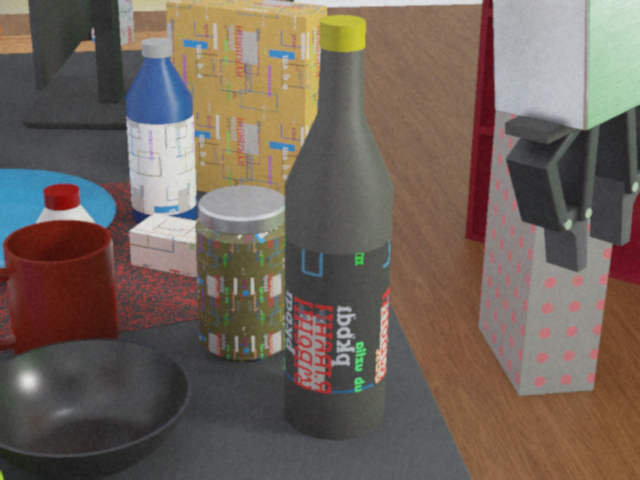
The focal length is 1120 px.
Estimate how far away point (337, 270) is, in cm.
76.5
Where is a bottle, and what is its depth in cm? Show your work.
Location: (337, 254)
Endpoints: (339, 15), (339, 439)
Span in pixels = 439 − 15 = 424 px
Physical span ≈ 30.5 cm
Depth = focal length × physical span / span in pixels = 1120 × 30.5 / 424 = 80.6 cm
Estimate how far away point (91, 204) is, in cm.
118.3
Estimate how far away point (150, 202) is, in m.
1.156
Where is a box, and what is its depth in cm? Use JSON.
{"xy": [247, 85], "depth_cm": 118.9}
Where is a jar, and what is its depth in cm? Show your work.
Location: (241, 272)
Endpoints: (239, 186), (239, 361)
Span in pixels = 361 − 186 = 175 px
Physical span ≈ 14.3 cm
Depth = focal length × physical span / span in pixels = 1120 × 14.3 / 175 = 91.5 cm
